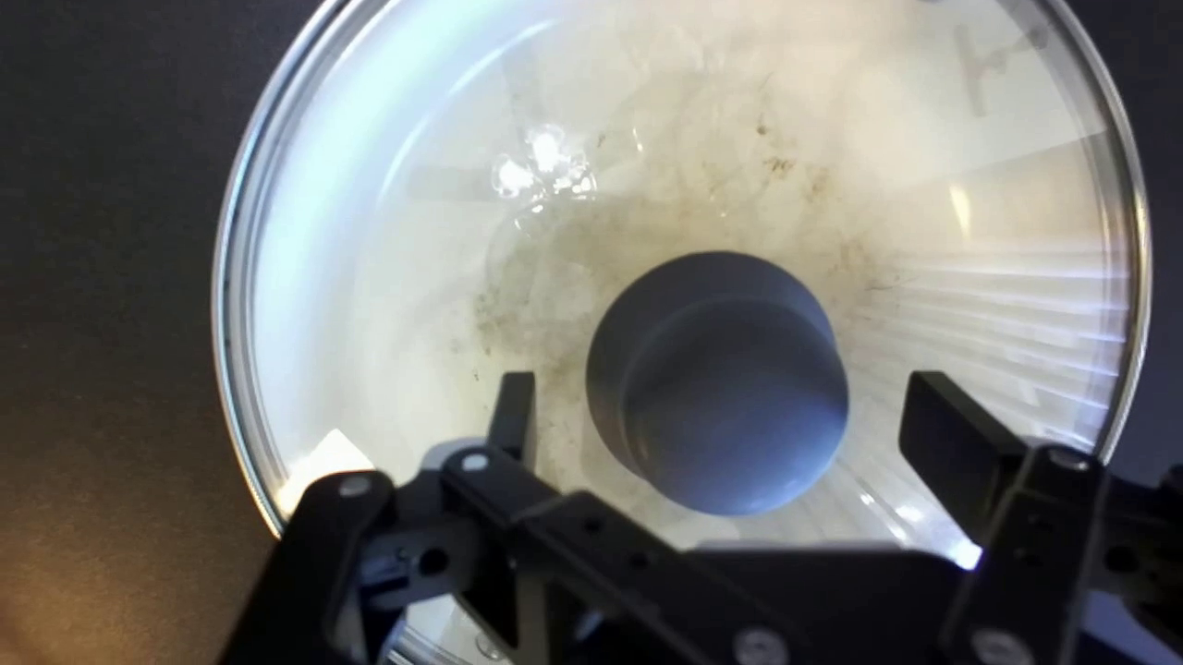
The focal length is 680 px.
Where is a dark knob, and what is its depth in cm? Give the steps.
Position in the image: (736, 405)
Opposite edges: (614, 302), (830, 460)
Size in the image = √((830 − 614)² + (460 − 302)²) = 268 px
Actual size ≈ 6.3 cm
Distance = focal length × actual size ÷ size in the image = 680 × 6.3 ÷ 268 = 16.0 cm
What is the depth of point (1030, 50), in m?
0.193
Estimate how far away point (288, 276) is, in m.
0.204
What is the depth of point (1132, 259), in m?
0.197
